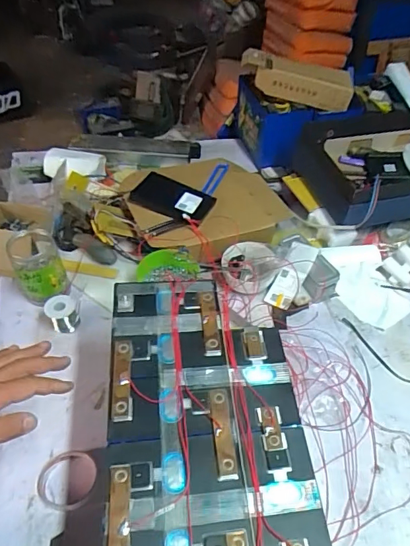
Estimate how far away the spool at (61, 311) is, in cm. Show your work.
Opposite edges: (61, 294), (61, 333)
Actual size: about 7.2 cm
Apparent size = 333 - 294 = 39 px
Focal length: about 440 px
Distance from the camera = focal length * actual size / apparent size = 440 * 7.2 / 39 = 81.2 cm
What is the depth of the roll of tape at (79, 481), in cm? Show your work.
Opposite edges: (66, 451), (66, 512)
Actual size: about 9.1 cm
Apparent size = 512 - 451 = 61 px
Distance from the camera = focal length * actual size / apparent size = 440 * 9.1 / 61 = 65.6 cm
